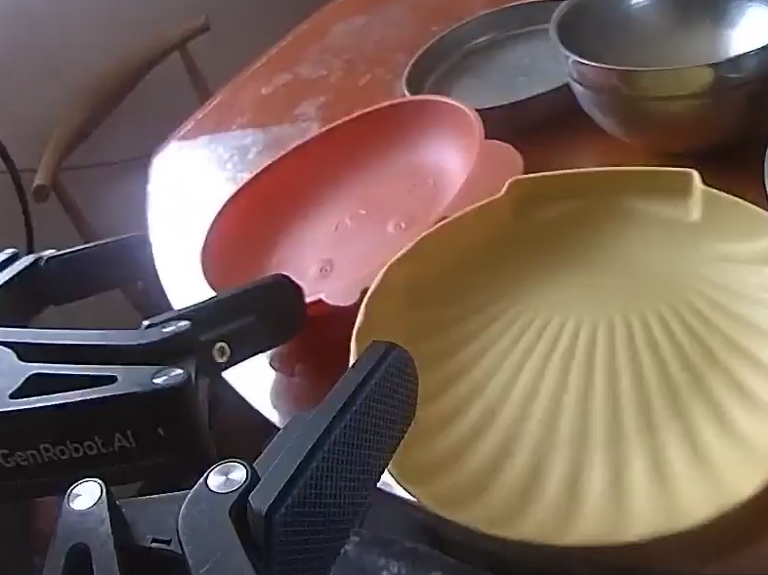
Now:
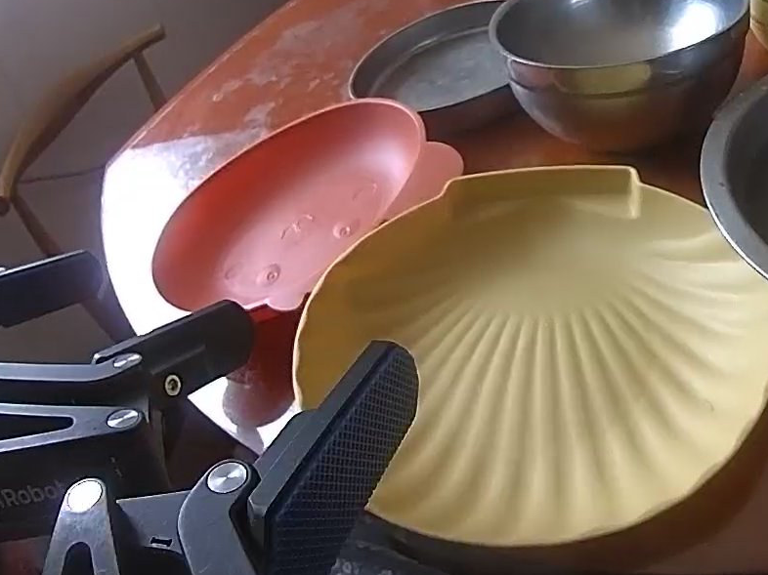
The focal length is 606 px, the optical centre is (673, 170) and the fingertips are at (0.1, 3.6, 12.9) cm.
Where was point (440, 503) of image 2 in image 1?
[498, 501]
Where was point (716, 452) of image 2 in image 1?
out of view
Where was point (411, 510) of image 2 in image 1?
[469, 507]
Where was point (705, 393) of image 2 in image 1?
[767, 397]
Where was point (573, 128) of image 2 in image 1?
[633, 129]
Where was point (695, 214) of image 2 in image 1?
[758, 218]
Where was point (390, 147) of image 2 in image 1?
[447, 144]
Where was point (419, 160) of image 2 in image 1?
[478, 158]
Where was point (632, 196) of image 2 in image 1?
[694, 199]
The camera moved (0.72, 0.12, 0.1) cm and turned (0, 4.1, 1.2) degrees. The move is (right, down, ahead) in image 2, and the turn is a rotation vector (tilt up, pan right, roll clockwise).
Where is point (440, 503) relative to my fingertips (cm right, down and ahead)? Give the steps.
Match in image 1: (498, 501)
Lens distortion: too large to triangulate
Depth by eye ≈ 13.4 cm
Right of the camera ≈ -6.2 cm
Down from the camera ≈ 8.8 cm
From the fingertips = (right, down, depth) − fingertips = (-6.2, 8.8, 13.4) − (0.1, 3.6, 12.9) = (-6.3, 5.2, 0.5) cm
Between the fingers? no
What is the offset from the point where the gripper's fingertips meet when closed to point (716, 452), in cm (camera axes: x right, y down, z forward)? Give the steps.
Match in image 1: out of view, so can't triangulate
Depth by eye ≈ 14.0 cm
Right of the camera ≈ 1.1 cm
Down from the camera ≈ 7.1 cm
From the fingertips = (right, down, depth) − fingertips = (1.1, 7.1, 14.0) − (0.1, 3.6, 12.9) = (1.0, 3.5, 1.1) cm
Between the fingers? no
